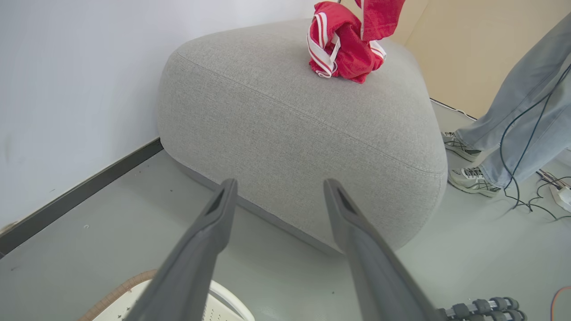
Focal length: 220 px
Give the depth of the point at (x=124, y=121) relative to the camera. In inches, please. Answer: Close to 19.0 inches.
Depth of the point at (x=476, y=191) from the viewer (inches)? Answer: Roughly 35.5 inches.
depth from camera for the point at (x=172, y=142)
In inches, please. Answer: Close to 17.2 inches.
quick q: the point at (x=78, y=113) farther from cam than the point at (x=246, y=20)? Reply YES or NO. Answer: NO.
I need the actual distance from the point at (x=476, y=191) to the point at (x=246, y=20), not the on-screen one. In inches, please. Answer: My estimate is 44.4 inches.
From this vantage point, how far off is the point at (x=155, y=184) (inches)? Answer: It's roughly 21.4 inches from the lens.
